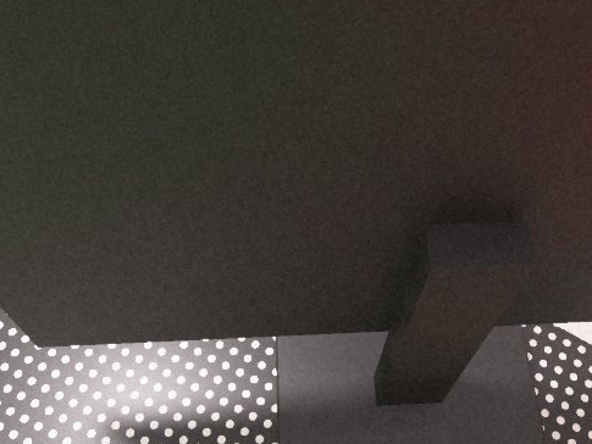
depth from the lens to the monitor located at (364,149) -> approximately 30.9 centimetres
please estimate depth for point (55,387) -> approximately 61.3 centimetres
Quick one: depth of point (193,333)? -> approximately 49.9 centimetres
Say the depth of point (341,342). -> approximately 62.0 centimetres
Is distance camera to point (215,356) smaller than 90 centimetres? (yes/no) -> yes
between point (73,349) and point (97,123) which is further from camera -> point (73,349)
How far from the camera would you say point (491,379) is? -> approximately 60.4 centimetres
